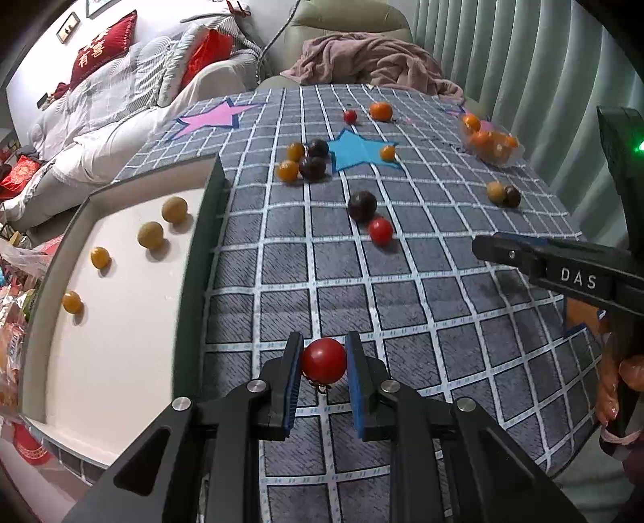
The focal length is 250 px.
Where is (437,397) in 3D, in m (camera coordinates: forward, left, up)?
(0.130, -0.070, -0.076)

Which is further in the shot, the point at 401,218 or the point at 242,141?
the point at 242,141

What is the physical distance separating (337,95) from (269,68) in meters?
1.108

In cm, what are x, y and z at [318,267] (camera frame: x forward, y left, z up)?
(18.3, 0.5, 0.6)

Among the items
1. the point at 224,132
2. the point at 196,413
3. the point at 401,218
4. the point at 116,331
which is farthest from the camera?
the point at 224,132

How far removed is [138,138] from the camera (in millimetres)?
745

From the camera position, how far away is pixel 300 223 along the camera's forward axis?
0.207 meters

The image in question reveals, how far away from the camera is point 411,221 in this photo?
0.214 m

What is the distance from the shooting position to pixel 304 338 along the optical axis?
15.3cm

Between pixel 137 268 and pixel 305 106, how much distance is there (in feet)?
1.349

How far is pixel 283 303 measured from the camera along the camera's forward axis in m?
0.166

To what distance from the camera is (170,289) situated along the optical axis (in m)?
0.166

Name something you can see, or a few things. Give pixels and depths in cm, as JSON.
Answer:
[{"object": "white tray", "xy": [121, 342], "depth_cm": 13.8}, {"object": "red cherry tomato", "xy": [324, 360], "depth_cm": 10.7}]

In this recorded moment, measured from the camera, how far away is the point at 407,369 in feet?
0.462

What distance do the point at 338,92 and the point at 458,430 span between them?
0.625 m

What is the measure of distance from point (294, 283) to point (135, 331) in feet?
0.429

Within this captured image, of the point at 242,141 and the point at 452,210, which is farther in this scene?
the point at 242,141

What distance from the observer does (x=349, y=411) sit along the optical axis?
0.417ft
